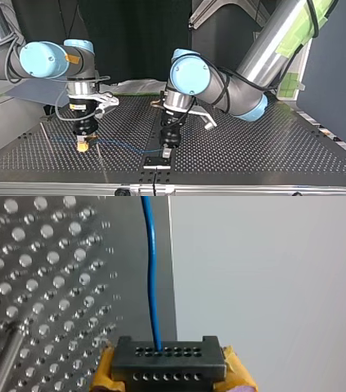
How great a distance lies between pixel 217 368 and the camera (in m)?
0.113

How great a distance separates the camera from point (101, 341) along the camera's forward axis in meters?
0.277

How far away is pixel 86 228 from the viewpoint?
9.43 inches

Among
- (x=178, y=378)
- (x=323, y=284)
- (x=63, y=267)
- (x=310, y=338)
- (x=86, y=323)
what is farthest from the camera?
(x=310, y=338)

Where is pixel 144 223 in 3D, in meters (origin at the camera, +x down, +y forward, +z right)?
(-0.054, 0.248, -0.022)

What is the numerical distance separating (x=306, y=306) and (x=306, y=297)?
4.0cm

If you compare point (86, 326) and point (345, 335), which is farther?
point (345, 335)

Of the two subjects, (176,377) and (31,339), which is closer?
(176,377)

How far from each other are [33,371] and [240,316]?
0.839 metres

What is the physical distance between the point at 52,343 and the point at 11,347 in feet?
0.137

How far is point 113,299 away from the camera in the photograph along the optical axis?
0.265 m

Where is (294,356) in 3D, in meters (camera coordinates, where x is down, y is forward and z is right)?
(0.237, 1.216, 0.461)

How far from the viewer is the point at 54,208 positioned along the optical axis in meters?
0.230

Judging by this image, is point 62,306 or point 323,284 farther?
point 323,284

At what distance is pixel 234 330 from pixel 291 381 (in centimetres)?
40.8

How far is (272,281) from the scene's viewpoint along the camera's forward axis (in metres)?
1.007

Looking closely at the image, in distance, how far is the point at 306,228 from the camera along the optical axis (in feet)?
2.955

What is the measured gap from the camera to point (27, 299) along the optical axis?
249 mm

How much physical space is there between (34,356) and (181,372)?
0.199 meters

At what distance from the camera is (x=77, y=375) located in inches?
11.20

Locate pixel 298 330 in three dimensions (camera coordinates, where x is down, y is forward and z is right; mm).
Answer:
(130, 1161, 453)

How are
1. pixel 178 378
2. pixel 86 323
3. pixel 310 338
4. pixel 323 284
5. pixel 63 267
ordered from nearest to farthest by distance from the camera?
pixel 178 378 < pixel 63 267 < pixel 86 323 < pixel 323 284 < pixel 310 338

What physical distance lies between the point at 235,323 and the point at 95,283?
2.773 feet
